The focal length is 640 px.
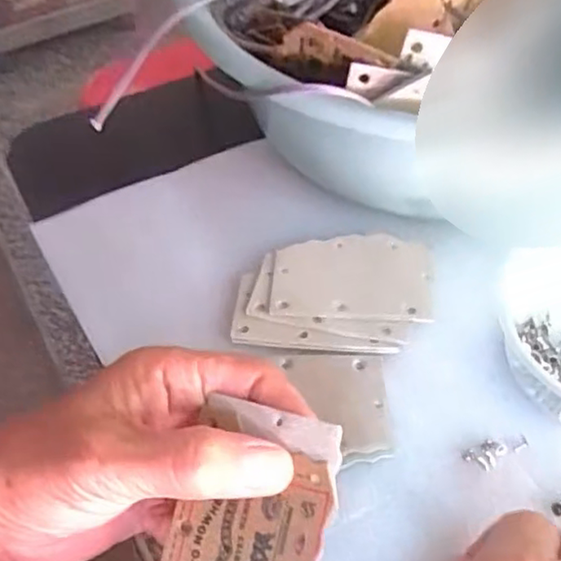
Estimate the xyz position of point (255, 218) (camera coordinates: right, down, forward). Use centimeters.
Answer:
(-1.3, -3.3, 38.5)

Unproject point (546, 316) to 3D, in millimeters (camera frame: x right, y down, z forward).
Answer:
(138, 19, 325)

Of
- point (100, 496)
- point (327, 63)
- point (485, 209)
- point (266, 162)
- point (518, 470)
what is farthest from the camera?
point (266, 162)

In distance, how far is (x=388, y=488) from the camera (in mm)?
274

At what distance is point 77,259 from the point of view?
1.223 feet

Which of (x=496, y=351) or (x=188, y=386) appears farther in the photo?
(x=496, y=351)

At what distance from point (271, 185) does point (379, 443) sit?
0.579 ft

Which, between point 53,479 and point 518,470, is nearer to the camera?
point 53,479

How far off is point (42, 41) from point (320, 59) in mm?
1782

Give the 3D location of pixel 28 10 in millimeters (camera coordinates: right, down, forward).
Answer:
(-651, -683, 1885)

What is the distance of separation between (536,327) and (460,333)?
0.039 meters

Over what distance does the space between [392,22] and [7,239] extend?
1.349 meters

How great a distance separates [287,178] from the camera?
0.396 meters

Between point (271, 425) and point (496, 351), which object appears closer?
point (271, 425)

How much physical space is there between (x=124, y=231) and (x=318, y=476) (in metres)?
0.225

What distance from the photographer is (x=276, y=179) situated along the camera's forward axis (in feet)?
1.302

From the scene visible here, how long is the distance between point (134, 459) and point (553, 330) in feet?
0.740

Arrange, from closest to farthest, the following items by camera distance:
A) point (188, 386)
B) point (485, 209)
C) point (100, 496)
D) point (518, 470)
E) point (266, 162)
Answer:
point (100, 496) → point (188, 386) → point (518, 470) → point (485, 209) → point (266, 162)

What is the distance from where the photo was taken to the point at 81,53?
186.9 centimetres

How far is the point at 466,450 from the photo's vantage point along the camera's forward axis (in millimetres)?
281

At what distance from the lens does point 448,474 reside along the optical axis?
0.908 feet

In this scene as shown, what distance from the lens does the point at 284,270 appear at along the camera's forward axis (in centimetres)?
35.0

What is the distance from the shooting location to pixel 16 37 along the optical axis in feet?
6.156
